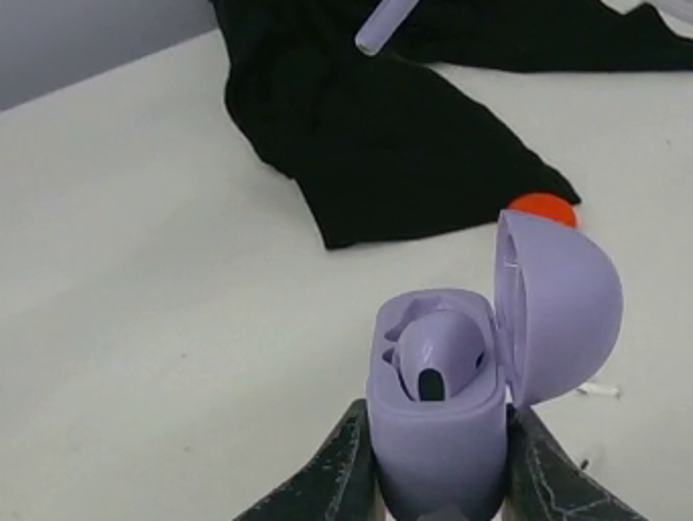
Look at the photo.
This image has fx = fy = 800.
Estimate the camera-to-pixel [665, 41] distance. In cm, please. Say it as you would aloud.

Sixty-five centimetres.

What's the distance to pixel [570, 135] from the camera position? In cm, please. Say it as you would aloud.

Sixty centimetres.

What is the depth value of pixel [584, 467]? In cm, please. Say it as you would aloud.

Thirty-eight centimetres.

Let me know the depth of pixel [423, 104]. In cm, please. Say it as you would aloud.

Sixty-one centimetres.

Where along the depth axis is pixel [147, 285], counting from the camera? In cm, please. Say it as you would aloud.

Fifty-four centimetres.

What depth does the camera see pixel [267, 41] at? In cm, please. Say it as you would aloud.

Sixty-three centimetres.

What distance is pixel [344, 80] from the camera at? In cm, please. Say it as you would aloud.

Sixty-four centimetres.

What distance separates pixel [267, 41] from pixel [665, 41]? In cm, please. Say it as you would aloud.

Thirty-three centimetres.

